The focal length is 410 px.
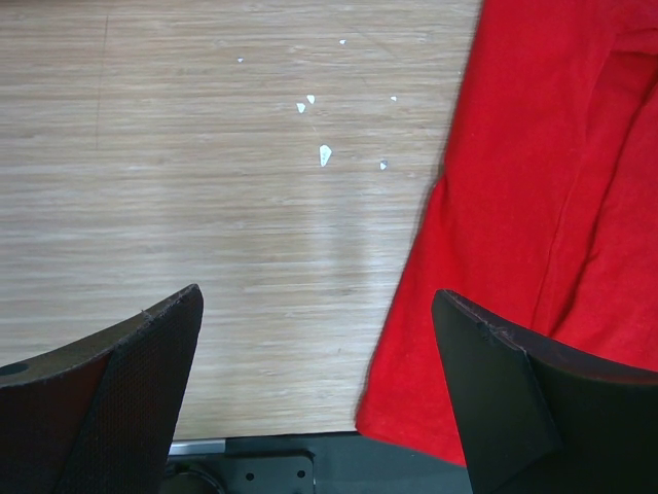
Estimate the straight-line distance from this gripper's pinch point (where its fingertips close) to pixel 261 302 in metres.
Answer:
0.178

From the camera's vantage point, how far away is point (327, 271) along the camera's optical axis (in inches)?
12.60

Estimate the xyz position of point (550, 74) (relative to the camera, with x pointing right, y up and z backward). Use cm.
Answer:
(17.5, 13.8, -31.6)

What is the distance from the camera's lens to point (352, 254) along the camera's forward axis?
32.0 centimetres

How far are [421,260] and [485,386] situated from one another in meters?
0.218

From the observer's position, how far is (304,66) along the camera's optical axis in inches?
12.35

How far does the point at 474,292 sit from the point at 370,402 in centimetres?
12.1

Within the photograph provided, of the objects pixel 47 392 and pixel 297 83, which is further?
pixel 297 83

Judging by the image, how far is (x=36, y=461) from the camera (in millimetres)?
63

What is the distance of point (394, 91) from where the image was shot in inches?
12.50

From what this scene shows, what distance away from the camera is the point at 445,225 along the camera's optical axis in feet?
1.042

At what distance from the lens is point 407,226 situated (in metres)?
0.322

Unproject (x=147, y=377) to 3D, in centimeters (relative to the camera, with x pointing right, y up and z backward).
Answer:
(-4.6, -3.2, -10.2)

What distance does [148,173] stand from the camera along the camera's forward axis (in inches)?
12.25

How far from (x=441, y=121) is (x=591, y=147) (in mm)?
125

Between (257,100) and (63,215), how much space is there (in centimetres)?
17.5

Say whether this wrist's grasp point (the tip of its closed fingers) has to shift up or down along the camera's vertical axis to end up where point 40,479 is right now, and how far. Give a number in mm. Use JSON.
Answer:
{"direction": "down", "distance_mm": 20}

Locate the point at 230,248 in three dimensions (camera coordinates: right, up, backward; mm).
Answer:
(-78, 1, -316)

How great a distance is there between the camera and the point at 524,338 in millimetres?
96

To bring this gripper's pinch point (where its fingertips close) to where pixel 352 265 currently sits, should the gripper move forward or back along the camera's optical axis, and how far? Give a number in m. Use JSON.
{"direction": "forward", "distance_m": 0.172}

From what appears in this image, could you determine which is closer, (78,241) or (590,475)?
(590,475)

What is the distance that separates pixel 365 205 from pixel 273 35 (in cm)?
15.0

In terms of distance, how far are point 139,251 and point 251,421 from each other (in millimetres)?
161

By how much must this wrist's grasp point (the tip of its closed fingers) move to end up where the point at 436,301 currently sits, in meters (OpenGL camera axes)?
(0.042, -0.001, 0.002)

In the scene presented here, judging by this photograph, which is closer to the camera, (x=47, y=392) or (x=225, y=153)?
(x=47, y=392)
